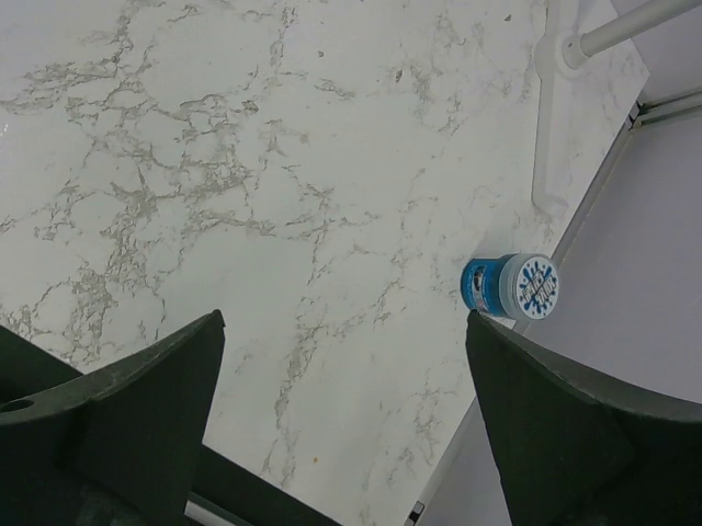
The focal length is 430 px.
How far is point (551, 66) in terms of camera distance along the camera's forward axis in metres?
0.483

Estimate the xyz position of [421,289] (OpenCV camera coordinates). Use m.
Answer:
(0.071, 0.026, 0.421)

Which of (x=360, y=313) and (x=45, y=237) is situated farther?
(x=360, y=313)

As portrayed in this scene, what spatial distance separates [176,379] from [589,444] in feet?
0.302

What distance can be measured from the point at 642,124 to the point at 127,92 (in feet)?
2.273

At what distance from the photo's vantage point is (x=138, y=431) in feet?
0.293

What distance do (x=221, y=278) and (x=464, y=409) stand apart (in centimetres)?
28.6

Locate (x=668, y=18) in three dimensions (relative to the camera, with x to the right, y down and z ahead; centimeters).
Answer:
(29.7, -22.9, 39.6)

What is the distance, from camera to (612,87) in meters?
0.567

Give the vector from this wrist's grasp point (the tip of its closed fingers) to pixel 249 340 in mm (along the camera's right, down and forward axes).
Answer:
(-78, 40, 194)

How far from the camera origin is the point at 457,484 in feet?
1.446

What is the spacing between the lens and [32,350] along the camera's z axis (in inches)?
10.99

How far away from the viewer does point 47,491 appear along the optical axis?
0.063 meters

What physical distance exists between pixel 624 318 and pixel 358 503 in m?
0.335

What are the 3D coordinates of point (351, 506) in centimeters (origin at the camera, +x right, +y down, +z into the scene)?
(0.2, 22.1, 38.7)

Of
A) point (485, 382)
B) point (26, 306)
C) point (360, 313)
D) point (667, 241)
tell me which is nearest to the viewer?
point (485, 382)

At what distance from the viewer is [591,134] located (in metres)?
0.546

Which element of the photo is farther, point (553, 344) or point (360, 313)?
point (553, 344)

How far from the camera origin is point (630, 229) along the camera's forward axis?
0.529 metres

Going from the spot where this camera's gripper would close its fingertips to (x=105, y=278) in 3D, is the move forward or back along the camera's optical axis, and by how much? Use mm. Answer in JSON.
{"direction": "forward", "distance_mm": 147}

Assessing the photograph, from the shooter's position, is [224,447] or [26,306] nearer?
[26,306]

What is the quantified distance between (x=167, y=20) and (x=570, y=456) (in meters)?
0.363

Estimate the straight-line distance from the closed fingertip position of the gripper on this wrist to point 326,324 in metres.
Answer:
0.228

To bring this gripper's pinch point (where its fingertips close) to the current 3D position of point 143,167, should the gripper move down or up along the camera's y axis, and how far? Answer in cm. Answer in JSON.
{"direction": "up", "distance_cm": 9.0}

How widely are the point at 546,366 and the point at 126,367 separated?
9.4cm

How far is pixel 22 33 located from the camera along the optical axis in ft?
0.898

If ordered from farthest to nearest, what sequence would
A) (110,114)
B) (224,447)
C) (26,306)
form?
(224,447) → (110,114) → (26,306)
